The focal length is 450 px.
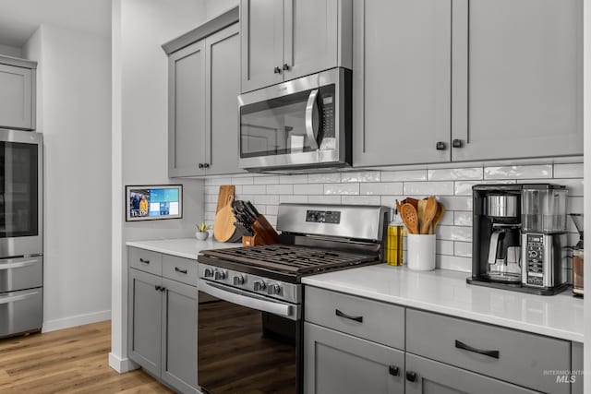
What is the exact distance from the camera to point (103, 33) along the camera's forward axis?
4.25 meters

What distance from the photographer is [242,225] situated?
2.72 metres

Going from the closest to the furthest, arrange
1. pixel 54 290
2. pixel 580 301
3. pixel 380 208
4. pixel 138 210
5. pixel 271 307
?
pixel 580 301
pixel 271 307
pixel 380 208
pixel 138 210
pixel 54 290

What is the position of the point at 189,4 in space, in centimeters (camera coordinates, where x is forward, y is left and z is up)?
(351, 82, 149)

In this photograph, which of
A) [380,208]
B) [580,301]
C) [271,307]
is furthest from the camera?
[380,208]

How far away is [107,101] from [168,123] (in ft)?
4.33

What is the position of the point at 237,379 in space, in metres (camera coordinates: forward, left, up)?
(2.15, 0.27, -0.87)

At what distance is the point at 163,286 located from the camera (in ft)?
9.14

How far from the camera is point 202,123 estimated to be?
3.09 meters

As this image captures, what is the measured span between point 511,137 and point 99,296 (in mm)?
3969

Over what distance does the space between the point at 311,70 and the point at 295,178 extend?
837 mm

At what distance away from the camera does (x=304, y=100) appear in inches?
87.7

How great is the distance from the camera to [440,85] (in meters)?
1.76

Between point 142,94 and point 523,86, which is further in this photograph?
point 142,94

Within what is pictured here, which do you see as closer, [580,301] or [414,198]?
[580,301]

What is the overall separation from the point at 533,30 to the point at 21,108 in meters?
4.11

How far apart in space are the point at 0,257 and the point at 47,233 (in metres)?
0.42

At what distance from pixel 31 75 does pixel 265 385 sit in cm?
362

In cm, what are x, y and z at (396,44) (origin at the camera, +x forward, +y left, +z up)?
(191, -43, 64)

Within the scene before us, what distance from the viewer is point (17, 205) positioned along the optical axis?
12.5 feet

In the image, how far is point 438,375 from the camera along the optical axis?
1.41 meters

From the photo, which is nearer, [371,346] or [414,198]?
[371,346]

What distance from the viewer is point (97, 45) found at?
14.1 feet
